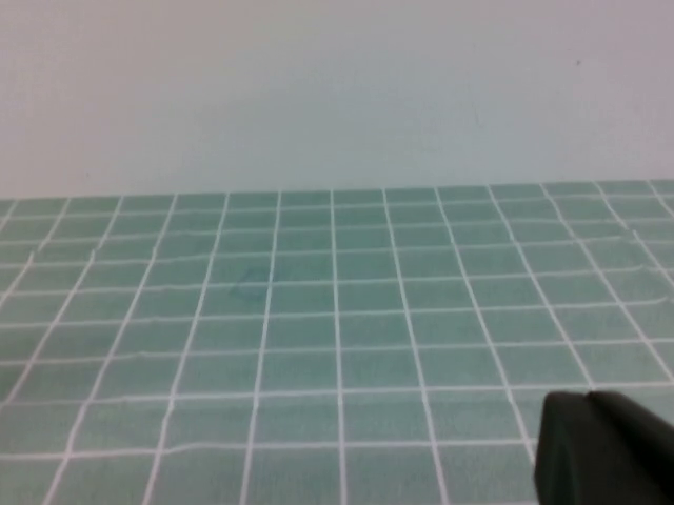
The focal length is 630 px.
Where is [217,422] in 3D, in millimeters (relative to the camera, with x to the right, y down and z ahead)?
(-62, 91, 355)

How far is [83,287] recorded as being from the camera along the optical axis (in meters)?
0.48

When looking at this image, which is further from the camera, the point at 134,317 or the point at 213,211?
the point at 213,211

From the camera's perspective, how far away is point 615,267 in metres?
0.49

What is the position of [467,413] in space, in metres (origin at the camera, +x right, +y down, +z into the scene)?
(0.078, 0.087, 0.359)

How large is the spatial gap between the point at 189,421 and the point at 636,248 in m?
0.37

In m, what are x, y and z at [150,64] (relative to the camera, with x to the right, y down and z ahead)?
(-0.151, -0.166, 0.544)

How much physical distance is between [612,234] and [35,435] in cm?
44.9

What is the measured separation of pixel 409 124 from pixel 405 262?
15.0cm

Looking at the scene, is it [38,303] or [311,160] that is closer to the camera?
[38,303]

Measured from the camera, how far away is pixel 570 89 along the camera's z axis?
567 mm

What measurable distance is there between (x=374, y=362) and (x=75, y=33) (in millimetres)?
369

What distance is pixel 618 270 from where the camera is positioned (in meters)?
0.48

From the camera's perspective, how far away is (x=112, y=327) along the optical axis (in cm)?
43.4

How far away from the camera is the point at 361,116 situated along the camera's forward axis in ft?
1.89

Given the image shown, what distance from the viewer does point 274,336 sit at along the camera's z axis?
423mm

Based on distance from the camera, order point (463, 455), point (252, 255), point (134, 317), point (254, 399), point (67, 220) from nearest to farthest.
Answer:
point (463, 455) < point (254, 399) < point (134, 317) < point (252, 255) < point (67, 220)

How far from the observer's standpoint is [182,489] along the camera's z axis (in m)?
0.32

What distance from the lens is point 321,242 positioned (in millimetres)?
529

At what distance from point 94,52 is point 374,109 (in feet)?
0.80

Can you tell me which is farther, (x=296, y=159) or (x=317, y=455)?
(x=296, y=159)

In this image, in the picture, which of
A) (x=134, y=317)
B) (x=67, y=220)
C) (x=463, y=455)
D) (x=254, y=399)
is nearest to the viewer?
(x=463, y=455)

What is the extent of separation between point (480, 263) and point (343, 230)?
0.391 ft
